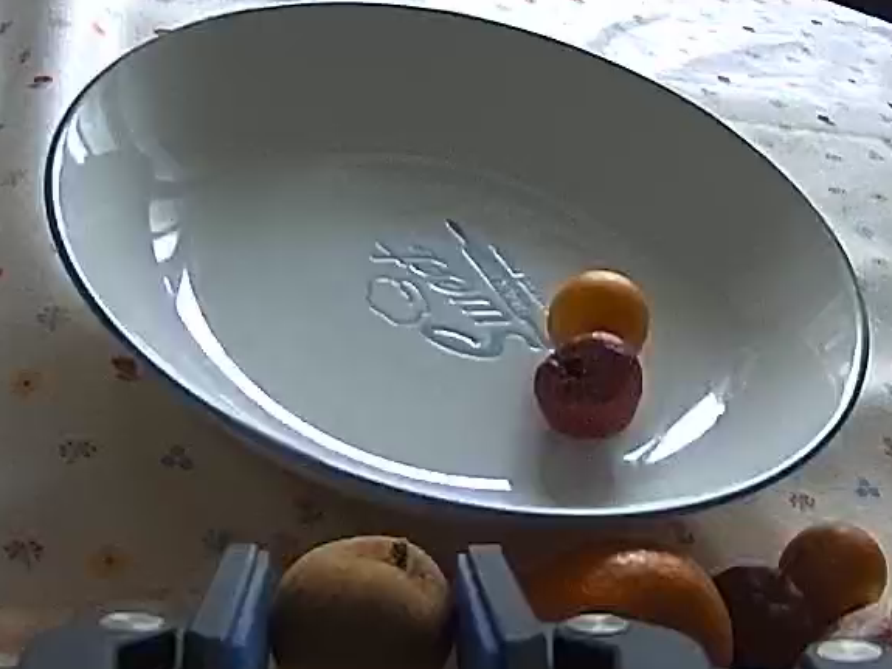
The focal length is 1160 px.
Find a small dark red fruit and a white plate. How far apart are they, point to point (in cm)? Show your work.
Small dark red fruit: at (593, 373), depth ≈ 25.7 cm
White plate: at (324, 219), depth ≈ 31.4 cm
Offset across the image ≈ 7.3 cm
Depth offset = 31.4 − 25.7 = 5.7 cm
Straight-line distance = √(offset across the image² + depth offset²) = √(7.3² + 5.7²) = 9.3 cm
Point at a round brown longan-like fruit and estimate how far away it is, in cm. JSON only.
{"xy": [360, 618], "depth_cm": 12.5}
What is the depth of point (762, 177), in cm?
32.1
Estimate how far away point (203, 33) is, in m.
0.321
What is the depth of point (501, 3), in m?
0.475
